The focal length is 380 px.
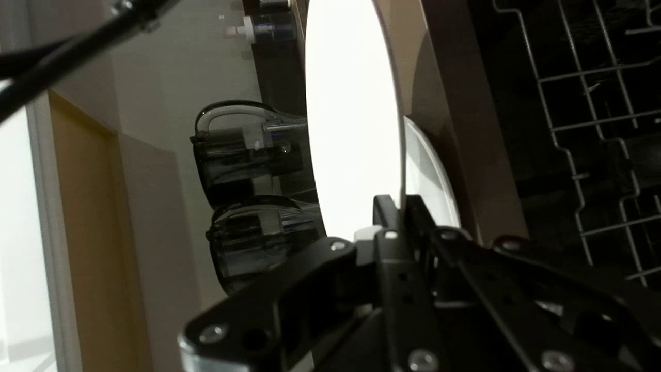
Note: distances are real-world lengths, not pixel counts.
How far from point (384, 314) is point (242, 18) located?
907 mm

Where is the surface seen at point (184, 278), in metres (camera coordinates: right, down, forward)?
(-0.329, 0.204, 0.841)

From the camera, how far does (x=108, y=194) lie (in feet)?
2.61

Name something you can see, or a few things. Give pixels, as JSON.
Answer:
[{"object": "white plate", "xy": [353, 113]}]

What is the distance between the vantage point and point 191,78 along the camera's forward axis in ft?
2.98

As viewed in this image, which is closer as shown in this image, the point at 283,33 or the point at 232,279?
the point at 232,279

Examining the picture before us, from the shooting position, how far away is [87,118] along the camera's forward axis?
741mm

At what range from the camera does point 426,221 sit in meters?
0.15

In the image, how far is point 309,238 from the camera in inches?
28.86

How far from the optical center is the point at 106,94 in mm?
864

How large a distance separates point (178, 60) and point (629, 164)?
0.90 meters

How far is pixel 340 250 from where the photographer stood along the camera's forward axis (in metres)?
0.12

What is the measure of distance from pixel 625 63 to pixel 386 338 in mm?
524

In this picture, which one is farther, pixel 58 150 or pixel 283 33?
pixel 283 33

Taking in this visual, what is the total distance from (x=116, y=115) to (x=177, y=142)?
0.14 m

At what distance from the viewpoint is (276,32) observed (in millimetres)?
873

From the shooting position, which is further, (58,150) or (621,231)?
(58,150)

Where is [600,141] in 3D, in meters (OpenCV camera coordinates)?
(0.295, -0.050, 0.418)
